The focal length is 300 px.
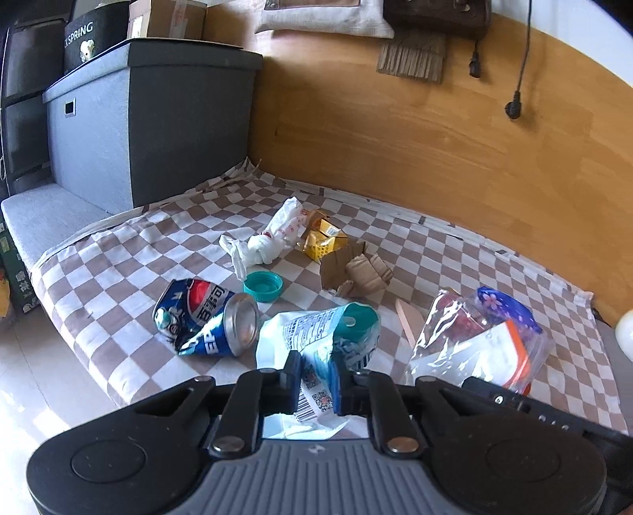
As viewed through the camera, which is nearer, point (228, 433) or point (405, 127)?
point (228, 433)

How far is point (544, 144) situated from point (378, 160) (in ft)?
1.222

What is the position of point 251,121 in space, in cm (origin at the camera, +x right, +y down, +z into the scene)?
(-16.9, -43.9, 67.2)

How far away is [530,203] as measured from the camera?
478mm

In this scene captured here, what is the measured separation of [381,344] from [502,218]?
16.93 inches

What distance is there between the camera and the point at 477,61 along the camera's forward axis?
37.1cm

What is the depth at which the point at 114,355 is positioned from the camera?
0.254m

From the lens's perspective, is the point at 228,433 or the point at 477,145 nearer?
the point at 228,433

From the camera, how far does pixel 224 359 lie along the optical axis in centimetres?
28.2

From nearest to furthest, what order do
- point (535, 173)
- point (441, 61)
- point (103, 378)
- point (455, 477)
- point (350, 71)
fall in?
point (455, 477), point (103, 378), point (441, 61), point (535, 173), point (350, 71)

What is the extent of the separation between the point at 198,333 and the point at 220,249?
20.8 centimetres

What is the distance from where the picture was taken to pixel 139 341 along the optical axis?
275mm

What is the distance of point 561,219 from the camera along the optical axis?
45.4 cm

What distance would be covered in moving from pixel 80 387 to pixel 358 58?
1211 millimetres

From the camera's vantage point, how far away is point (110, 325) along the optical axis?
0.282 m

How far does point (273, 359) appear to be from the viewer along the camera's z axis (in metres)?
0.163

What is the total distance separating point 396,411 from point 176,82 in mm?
613

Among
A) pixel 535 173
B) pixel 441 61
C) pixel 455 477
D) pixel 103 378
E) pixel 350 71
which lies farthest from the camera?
pixel 350 71

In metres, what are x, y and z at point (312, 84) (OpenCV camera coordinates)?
(-0.009, -0.467, 0.560)

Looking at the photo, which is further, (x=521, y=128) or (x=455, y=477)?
(x=521, y=128)

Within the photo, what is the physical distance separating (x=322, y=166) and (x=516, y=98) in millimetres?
465

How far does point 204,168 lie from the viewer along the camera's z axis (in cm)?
59.6

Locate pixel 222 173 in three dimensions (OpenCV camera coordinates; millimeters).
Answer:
(-228, -280, 654)
